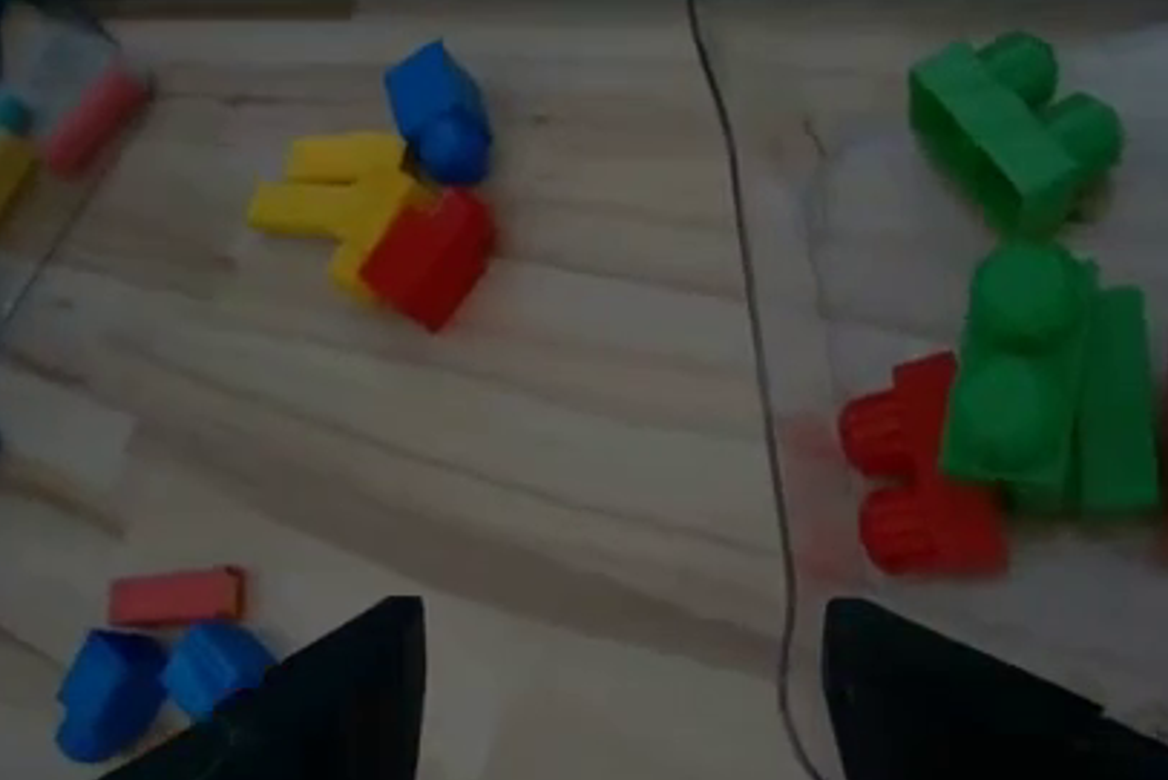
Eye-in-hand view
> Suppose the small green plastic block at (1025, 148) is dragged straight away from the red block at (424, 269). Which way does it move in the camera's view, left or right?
Right
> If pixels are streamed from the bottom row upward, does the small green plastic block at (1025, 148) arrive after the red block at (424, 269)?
Yes
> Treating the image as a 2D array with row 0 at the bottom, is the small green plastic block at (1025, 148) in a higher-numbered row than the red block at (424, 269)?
Yes
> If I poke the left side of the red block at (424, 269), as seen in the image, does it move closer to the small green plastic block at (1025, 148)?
Yes
